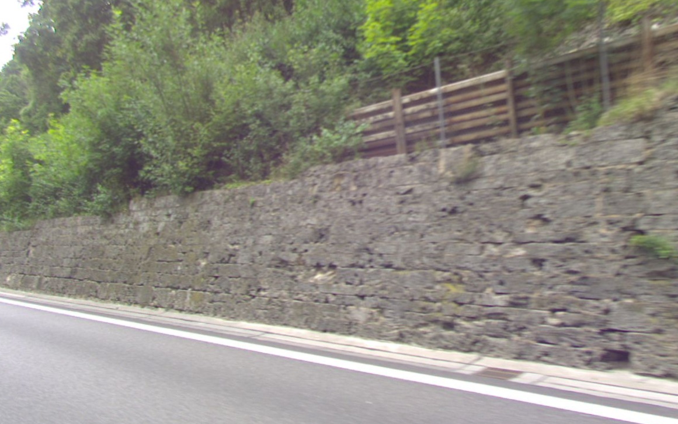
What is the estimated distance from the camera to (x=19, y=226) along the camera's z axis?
2198 centimetres

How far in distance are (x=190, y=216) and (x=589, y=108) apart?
8.86 m

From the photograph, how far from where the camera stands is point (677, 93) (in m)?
6.17

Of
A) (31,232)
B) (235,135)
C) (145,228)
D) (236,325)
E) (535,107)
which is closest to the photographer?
(535,107)

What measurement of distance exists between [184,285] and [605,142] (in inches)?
354

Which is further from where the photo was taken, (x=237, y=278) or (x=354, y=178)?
(x=237, y=278)

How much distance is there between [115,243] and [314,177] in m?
7.64

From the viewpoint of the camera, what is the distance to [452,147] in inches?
327

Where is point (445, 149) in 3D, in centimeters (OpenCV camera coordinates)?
(176, -100, 954)

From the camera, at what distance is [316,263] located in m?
9.64

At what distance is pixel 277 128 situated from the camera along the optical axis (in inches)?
495

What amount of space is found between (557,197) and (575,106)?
1.58 meters

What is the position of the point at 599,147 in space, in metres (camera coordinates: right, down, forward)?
(3.11, -0.75, 6.76)

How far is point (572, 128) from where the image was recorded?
23.5 ft

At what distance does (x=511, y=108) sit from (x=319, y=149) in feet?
10.9

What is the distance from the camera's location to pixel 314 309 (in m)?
9.41

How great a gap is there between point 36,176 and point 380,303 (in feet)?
60.0

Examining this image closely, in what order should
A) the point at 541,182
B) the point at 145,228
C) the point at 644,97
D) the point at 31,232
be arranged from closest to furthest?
the point at 644,97
the point at 541,182
the point at 145,228
the point at 31,232

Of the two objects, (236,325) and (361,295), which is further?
(236,325)

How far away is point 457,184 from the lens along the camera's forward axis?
7.92m

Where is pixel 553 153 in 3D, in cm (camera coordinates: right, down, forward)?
(265, -71, 704)

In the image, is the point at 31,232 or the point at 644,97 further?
the point at 31,232

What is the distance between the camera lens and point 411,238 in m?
8.30
